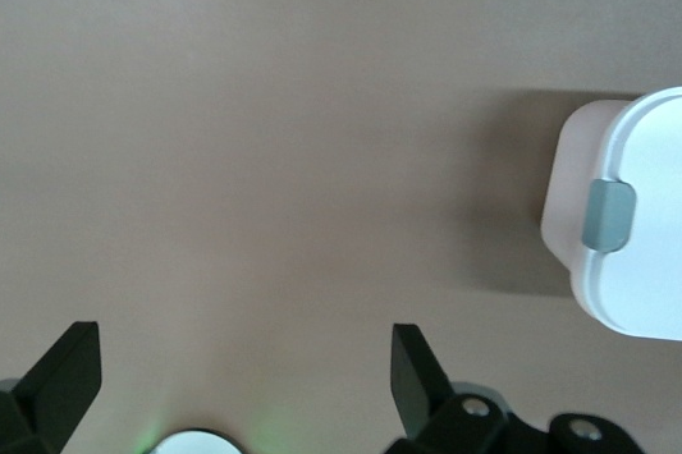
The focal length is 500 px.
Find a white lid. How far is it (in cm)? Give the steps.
Location: (626, 284)
Opposite edges: (626, 109), (626, 333)
Apparent size = 333 − 109 = 224 px
Real size ≈ 21.4 cm
Depth = focal length × real size / apparent size = 500 × 21.4 / 224 = 47.8 cm
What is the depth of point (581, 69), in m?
0.57
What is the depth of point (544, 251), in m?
0.61
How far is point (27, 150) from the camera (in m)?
0.63
